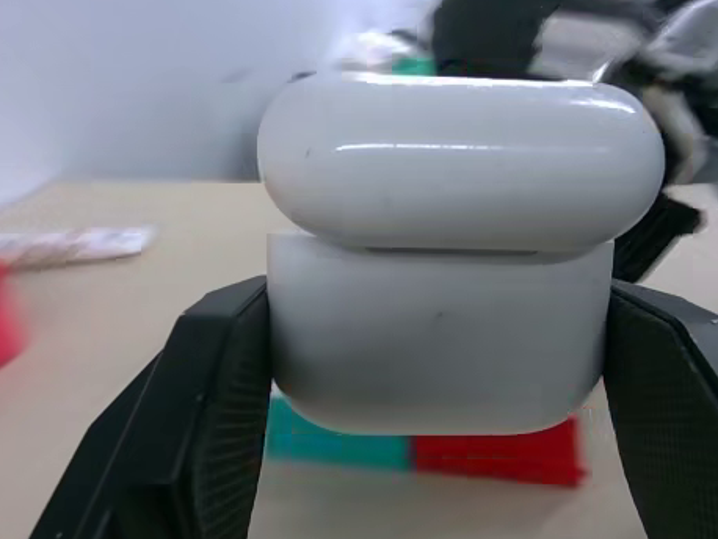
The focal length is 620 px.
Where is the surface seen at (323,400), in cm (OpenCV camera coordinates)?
(-0.5, 1.9, 9.1)

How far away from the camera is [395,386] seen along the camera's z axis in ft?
0.29

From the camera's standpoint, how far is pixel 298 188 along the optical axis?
8.0 cm

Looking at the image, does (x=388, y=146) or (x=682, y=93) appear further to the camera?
(x=682, y=93)

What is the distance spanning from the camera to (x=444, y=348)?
8.7cm

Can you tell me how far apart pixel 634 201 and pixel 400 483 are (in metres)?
0.22

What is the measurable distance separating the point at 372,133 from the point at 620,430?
0.181 ft

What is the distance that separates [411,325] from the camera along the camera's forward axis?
0.284 feet

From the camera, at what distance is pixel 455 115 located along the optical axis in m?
0.08

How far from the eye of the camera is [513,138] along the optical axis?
7.8cm

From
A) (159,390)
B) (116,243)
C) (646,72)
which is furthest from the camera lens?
(116,243)

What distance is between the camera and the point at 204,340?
0.255 feet

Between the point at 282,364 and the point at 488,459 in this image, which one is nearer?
the point at 282,364

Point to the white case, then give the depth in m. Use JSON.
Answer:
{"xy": [442, 276], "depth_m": 0.085}

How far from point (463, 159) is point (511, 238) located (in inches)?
0.50

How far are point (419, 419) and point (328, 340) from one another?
0.059 ft

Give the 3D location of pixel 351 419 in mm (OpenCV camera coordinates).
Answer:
(-1, 22, 93)

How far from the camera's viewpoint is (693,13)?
0.29m
